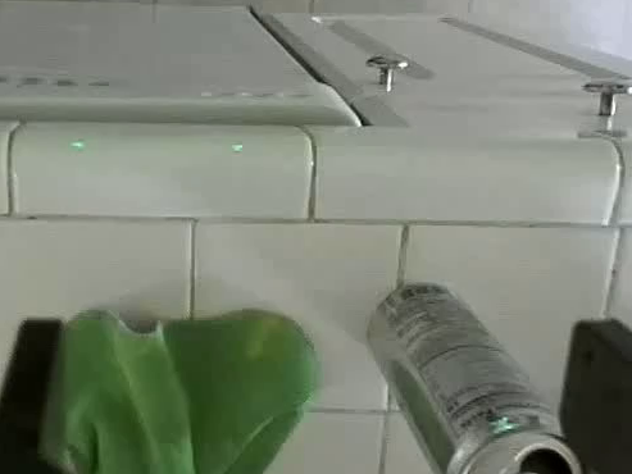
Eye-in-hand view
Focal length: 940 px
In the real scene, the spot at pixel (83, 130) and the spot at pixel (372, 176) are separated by 151mm, point to point.
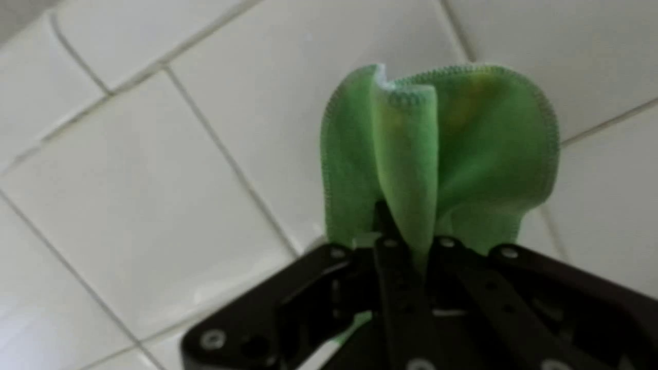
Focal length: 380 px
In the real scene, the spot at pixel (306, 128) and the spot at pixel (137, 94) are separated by 74mm, point to point.
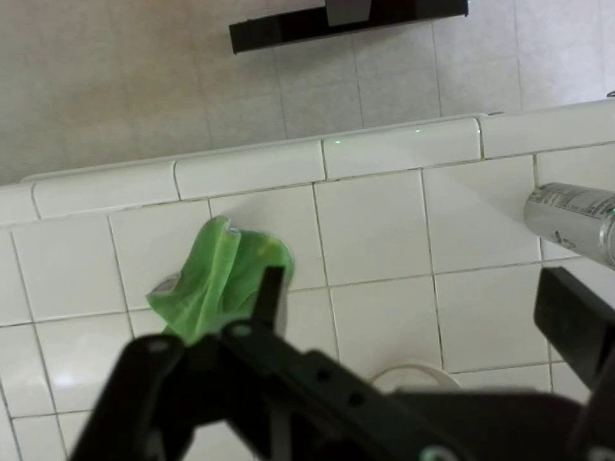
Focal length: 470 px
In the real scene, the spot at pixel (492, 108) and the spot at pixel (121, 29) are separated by 1100mm, point to point.
